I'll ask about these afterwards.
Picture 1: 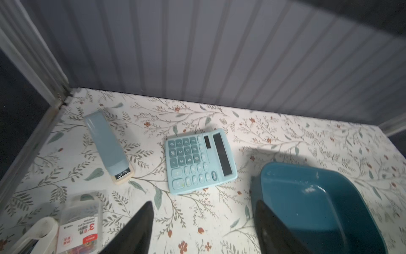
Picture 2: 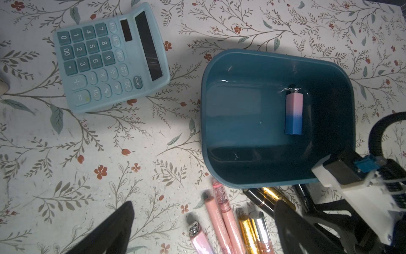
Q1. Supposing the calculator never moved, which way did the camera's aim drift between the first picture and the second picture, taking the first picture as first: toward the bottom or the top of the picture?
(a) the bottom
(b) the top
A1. a

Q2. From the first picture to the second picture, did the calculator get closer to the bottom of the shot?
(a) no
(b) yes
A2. a

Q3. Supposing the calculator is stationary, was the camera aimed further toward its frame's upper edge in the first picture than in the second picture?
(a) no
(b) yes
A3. b

